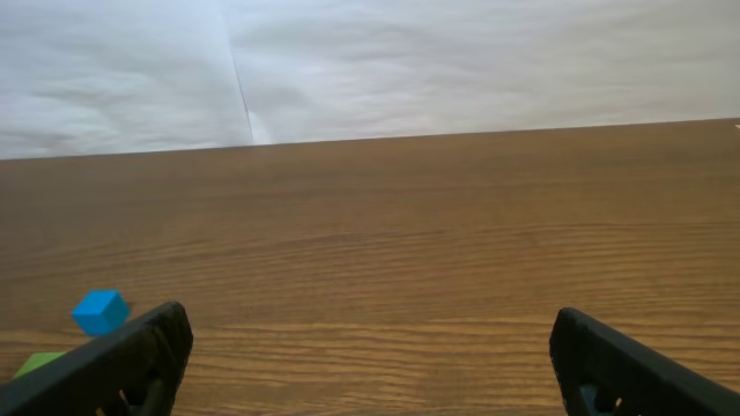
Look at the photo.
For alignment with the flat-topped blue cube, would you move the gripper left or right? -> left
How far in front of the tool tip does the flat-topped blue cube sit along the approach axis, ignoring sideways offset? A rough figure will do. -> 13 cm
